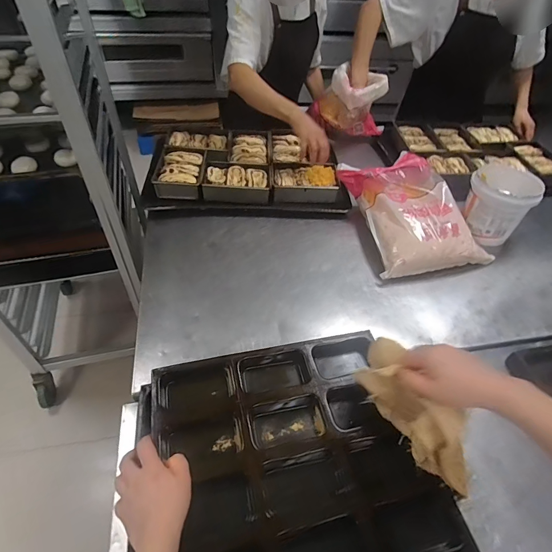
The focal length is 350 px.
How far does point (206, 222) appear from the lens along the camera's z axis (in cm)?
94.2

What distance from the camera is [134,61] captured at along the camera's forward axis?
2329 millimetres

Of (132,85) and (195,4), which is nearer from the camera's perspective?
(195,4)

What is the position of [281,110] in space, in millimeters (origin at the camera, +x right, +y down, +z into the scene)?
(15, -452, 960)

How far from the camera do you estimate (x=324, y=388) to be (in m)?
0.59

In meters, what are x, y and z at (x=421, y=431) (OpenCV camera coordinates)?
(0.183, 0.196, 0.442)

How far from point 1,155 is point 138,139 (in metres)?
1.54

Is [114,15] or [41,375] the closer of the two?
[41,375]

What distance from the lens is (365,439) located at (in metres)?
0.54

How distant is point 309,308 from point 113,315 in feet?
4.30

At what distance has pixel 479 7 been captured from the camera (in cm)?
109.7

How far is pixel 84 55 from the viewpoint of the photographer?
99.8 centimetres

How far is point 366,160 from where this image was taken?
122.2 cm

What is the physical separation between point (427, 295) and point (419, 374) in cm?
43.9

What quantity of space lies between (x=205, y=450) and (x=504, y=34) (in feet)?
5.00

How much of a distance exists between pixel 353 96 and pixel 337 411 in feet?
3.19

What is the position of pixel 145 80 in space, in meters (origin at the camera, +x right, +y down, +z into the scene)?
(-0.905, -1.355, 2.436)

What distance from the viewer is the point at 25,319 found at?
126.1 centimetres

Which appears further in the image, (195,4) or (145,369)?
(195,4)

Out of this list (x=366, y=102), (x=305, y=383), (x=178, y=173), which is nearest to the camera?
(x=305, y=383)

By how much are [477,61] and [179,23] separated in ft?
5.97

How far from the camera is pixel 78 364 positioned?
56.24 inches

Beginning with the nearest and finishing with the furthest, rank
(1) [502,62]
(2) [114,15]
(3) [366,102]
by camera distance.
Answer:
(3) [366,102] < (1) [502,62] < (2) [114,15]
